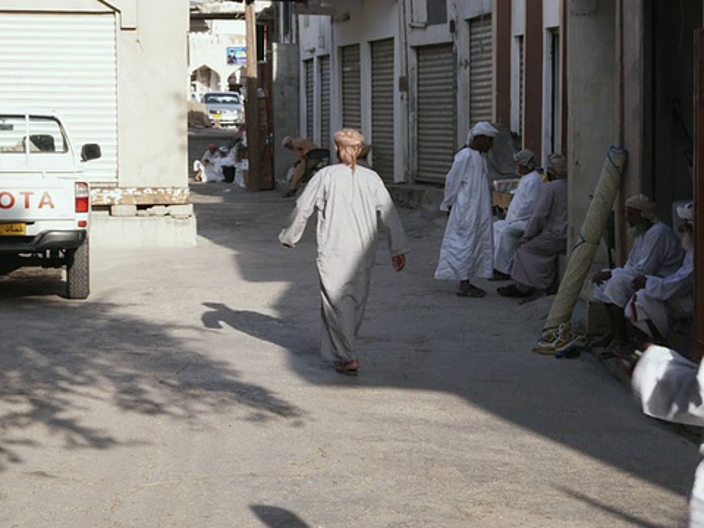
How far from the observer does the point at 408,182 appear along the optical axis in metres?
24.9

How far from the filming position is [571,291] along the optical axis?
1074 cm

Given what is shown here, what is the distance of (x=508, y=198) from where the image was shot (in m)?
16.4

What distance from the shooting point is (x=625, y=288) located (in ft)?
32.1

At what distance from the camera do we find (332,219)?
9873mm

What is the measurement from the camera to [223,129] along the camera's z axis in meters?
50.6

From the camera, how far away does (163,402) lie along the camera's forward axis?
868cm

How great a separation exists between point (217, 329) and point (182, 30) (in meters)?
7.81

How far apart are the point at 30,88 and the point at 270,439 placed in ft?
38.4

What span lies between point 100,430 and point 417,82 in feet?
55.5

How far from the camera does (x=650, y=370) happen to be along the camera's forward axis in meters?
3.14

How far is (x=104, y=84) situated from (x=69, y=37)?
0.71m

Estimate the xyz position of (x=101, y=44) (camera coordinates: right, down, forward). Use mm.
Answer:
(-3114, -2732, 18501)

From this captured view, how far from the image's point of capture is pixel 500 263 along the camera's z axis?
1418cm

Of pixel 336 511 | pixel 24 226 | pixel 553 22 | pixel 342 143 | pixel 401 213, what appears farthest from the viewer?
pixel 401 213

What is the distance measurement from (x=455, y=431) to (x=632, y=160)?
3.85 meters

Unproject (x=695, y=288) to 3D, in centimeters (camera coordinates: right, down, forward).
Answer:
(192, 14, 821)

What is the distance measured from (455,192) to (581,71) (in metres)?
1.95

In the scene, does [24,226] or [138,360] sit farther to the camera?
[24,226]

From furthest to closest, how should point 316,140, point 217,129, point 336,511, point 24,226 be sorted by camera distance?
point 217,129
point 316,140
point 24,226
point 336,511

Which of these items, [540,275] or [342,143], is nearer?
[342,143]

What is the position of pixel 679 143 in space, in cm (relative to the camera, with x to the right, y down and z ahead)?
(253, -93, 1135)

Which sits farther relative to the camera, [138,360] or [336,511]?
[138,360]
